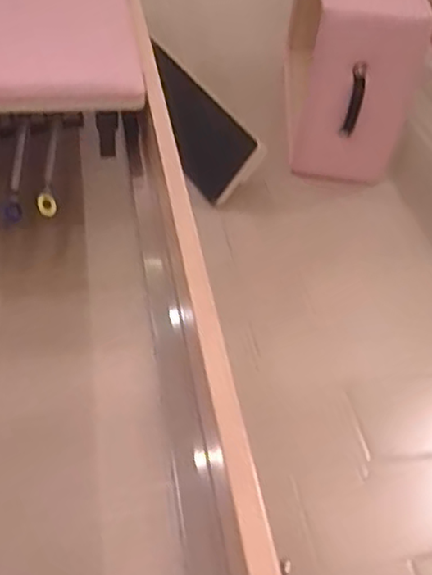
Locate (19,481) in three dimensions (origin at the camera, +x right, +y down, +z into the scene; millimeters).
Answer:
(-290, 286, 940)

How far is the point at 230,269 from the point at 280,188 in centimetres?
28.2

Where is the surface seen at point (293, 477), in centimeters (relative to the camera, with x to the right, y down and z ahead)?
(11.6, 28.6, 97.3)

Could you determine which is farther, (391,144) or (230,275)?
(391,144)

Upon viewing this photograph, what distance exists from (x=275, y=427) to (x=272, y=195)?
0.577 meters

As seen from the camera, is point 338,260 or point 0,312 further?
point 338,260

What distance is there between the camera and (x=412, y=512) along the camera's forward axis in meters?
0.958

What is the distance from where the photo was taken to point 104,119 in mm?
1123

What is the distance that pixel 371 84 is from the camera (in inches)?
52.63

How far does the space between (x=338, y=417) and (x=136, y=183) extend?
0.539 m

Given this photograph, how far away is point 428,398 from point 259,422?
307 millimetres

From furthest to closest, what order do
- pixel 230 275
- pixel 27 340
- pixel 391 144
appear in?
pixel 391 144, pixel 230 275, pixel 27 340

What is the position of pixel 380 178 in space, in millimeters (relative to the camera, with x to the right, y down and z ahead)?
(374, -247, 1448)

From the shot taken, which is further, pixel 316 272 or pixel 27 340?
pixel 316 272

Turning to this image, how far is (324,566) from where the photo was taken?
2.895 ft

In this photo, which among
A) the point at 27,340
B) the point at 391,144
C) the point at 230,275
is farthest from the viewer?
the point at 391,144

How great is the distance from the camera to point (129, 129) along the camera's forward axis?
113.0 centimetres

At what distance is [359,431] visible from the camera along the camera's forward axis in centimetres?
104.6

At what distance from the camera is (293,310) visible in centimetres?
120.6

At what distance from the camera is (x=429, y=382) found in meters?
1.130

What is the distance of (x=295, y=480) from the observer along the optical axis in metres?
0.970

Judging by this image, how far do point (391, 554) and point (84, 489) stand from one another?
1.466 ft

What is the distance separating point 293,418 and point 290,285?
0.985ft
